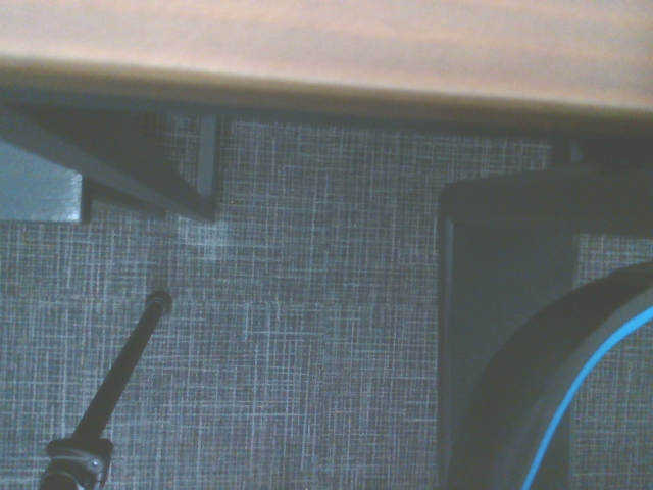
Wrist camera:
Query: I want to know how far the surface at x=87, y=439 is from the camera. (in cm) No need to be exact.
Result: Approx. 51 centimetres.
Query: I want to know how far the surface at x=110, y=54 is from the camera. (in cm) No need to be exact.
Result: Approx. 8 centimetres.
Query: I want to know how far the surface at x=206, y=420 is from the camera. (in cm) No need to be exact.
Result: Approx. 86 centimetres.
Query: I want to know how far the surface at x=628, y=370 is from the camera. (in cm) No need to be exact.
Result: Approx. 96 centimetres.
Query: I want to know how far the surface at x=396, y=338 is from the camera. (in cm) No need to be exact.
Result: Approx. 89 centimetres.
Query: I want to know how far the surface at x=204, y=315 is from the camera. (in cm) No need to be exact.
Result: Approx. 85 centimetres.
